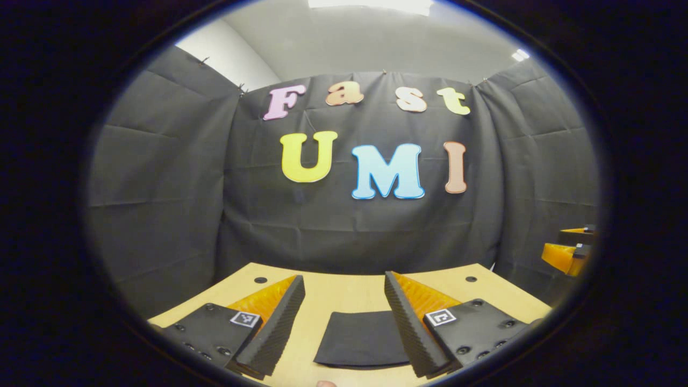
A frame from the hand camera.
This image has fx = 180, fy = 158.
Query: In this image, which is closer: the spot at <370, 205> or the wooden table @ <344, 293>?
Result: Pretty sure it's the wooden table @ <344, 293>.
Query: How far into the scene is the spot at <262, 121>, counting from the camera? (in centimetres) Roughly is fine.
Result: About 120 cm from the camera.
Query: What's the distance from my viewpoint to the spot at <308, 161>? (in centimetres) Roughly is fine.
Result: Maybe 110 cm.
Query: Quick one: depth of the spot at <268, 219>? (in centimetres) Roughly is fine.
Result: Its depth is about 115 cm.
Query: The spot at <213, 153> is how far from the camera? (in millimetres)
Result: Roughly 1163 mm.
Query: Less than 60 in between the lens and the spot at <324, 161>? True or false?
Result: true
